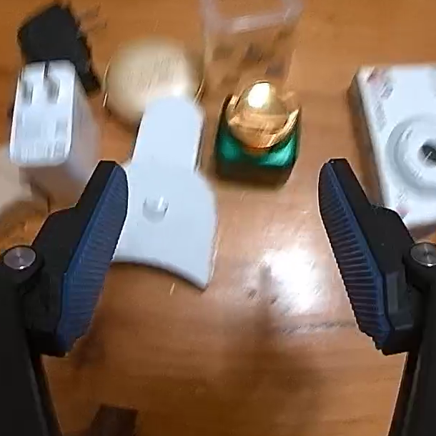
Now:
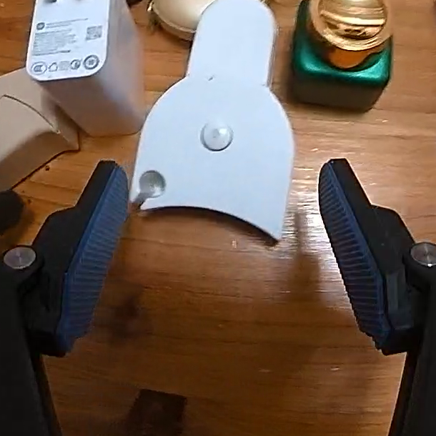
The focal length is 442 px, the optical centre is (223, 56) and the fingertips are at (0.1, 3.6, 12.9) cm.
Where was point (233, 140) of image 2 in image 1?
[168, 210]
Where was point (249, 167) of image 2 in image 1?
[181, 231]
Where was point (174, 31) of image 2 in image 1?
[125, 119]
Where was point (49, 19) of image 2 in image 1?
[26, 115]
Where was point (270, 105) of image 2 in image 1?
[197, 184]
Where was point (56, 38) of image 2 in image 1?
[32, 131]
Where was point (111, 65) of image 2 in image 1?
[74, 154]
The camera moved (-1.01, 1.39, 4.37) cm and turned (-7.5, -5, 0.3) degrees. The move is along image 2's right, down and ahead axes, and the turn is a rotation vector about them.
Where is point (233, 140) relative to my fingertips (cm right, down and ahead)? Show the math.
In image 1: (168, 210)
Lens distortion: too large to triangulate
Depth by eye ≈ 14.1 cm
Right of the camera = (x - centre x) · depth / focal length = (233 - 223) · 14.1 / 442 = 0.3 cm
Down from the camera = (y - centre y) · depth / focal length = (140 - 56) · 14.1 / 442 = 2.7 cm
From the fingertips = (right, down, depth) - fingertips = (0.3, 2.7, 14.1) - (0.1, 3.6, 12.9) = (0.2, -0.9, 1.2) cm
Between the fingers? maybe
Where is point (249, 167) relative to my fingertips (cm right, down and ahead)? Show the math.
In image 1: (181, 231)
Lens distortion: too large to triangulate
Depth by eye ≈ 13.8 cm
Right of the camera = (x - centre x) · depth / focal length = (249 - 223) · 13.8 / 442 = 0.8 cm
Down from the camera = (y - centre y) · depth / focal length = (167 - 56) · 13.8 / 442 = 3.5 cm
From the fingertips = (right, down, depth) - fingertips = (0.8, 3.5, 13.8) - (0.1, 3.6, 12.9) = (0.7, -0.1, 0.9) cm
Between the fingers? maybe
